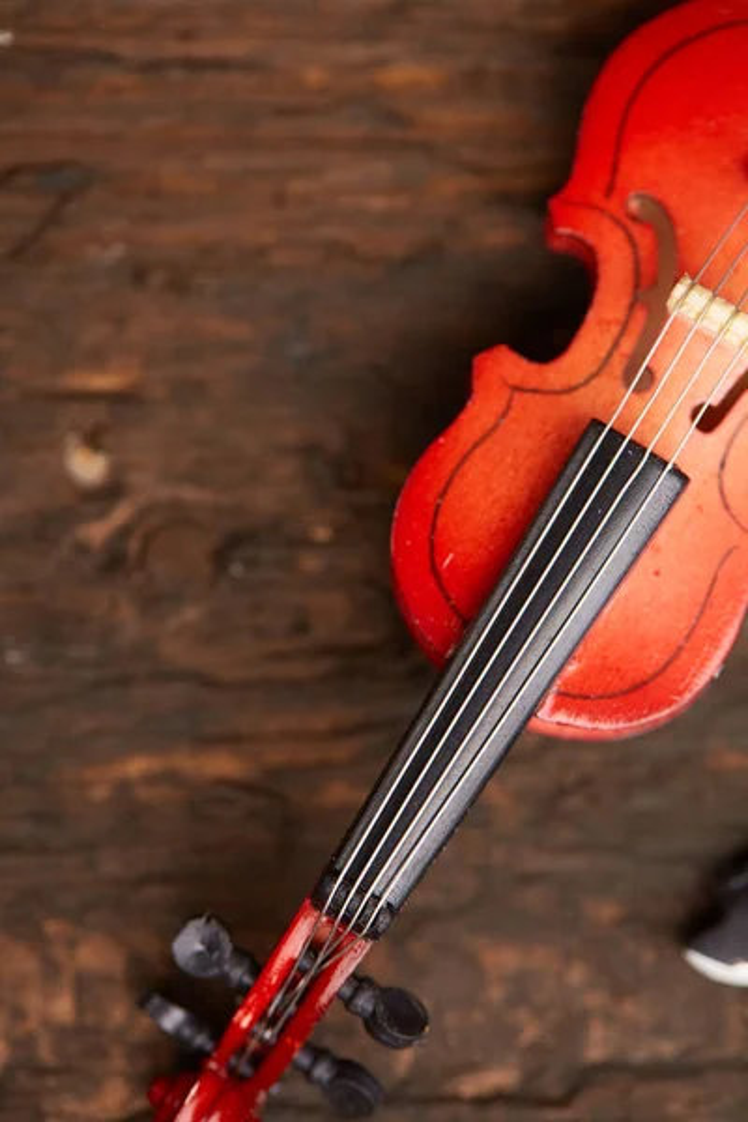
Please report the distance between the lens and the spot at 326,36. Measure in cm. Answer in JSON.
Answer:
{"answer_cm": 16.4}
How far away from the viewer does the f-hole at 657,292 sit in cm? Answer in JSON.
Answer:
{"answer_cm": 14.4}
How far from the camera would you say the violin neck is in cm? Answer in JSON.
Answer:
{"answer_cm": 13.7}
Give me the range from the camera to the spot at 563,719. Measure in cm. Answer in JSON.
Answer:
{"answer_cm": 14.2}
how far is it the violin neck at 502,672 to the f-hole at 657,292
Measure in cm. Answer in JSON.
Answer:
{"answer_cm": 3.4}
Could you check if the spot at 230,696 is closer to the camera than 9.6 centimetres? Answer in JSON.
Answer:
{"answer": false}
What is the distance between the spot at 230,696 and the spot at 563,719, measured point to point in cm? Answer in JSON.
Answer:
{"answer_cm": 3.3}
